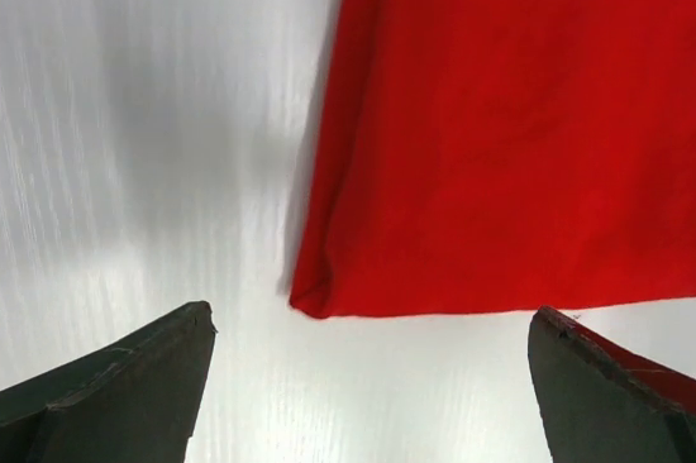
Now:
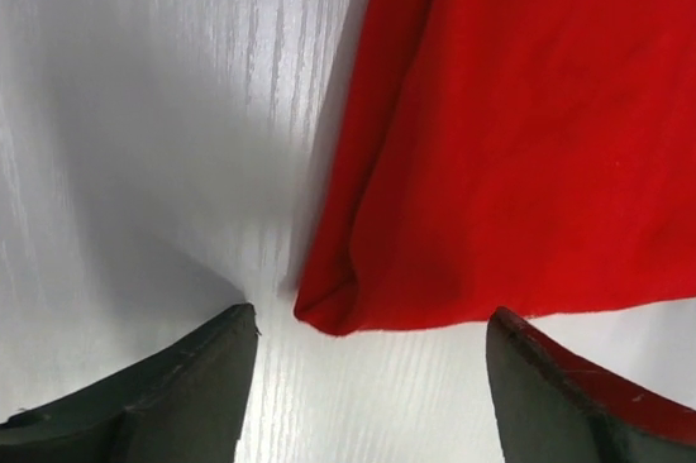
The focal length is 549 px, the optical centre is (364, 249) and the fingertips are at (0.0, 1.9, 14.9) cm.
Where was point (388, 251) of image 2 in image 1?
[357, 249]
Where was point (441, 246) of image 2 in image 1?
[399, 245]
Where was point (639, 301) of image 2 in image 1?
[596, 303]
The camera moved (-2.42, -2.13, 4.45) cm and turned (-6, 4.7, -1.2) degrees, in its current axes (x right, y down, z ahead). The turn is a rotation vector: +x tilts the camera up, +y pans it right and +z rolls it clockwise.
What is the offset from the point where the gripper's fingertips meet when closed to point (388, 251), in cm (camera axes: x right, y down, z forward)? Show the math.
In image 1: (357, 249)
Lens distortion: small
With the camera's turn undone = (357, 249) rotated by (6, -4.7, 1.2) degrees = (312, 191)
Shift in x = 312 - 388 = -76 px
Pixels from centre = 312 - 364 = -52 px
Depth = (focal length * move right - pixels from centre * move ahead) / shift = (549 * (-2.42) - (-52) * 4.45) / (-76) = (-1328.58 - (-231.4)) / (-76) = -1097.18 / (-76) = 14.4 cm
Right of the camera = (x - centre x) * depth / focal length = (388 - 364) * 14.4 / 549 = 0.6 cm
Down from the camera = (y - centre y) * depth / focal length = (251 - 249) * 14.4 / 549 = 0.1 cm
Offset = (right, down, depth) - fingertips = (0.6, 0.1, 14.4) - (0.0, 1.9, 14.9) = (0.6, -1.8, -0.5) cm
Between the fingers? maybe
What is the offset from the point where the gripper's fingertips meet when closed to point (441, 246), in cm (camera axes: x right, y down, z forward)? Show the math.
In image 1: (399, 245)
Lens distortion: small
With the camera's turn undone = (399, 245) rotated by (6, -4.7, 1.2) degrees = (355, 188)
Shift in x = 355 - 441 = -86 px
Pixels from centre = 355 - 364 = -9 px
Depth = (focal length * move right - pixels from centre * move ahead) / shift = (549 * (-2.42) - (-9) * 4.45) / (-86) = (-1328.58 - (-40.05)) / (-86) = -1288.53 / (-86) = 15.0 cm
Right of the camera = (x - centre x) * depth / focal length = (441 - 364) * 15.0 / 549 = 2.1 cm
Down from the camera = (y - centre y) * depth / focal length = (246 - 249) * 15.0 / 549 = -0.1 cm
Offset = (right, down, depth) - fingertips = (2.1, -0.1, 15.0) - (0.0, 1.9, 14.9) = (2.1, -2.0, 0.1) cm
Between the fingers? no
